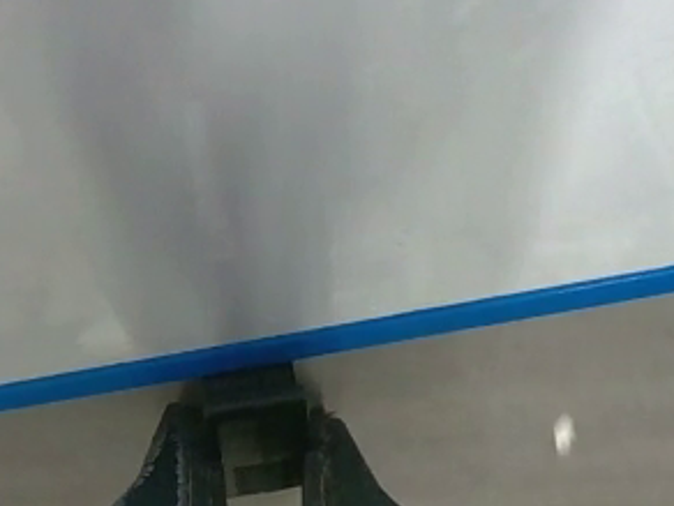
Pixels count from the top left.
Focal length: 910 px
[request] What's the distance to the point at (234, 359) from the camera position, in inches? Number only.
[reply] 5.0
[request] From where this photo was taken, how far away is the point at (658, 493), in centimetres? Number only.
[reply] 16.4
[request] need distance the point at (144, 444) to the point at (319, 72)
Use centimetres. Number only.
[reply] 7.8
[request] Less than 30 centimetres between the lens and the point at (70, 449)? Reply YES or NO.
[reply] YES
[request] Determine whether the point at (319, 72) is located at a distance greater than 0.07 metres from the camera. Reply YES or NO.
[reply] YES
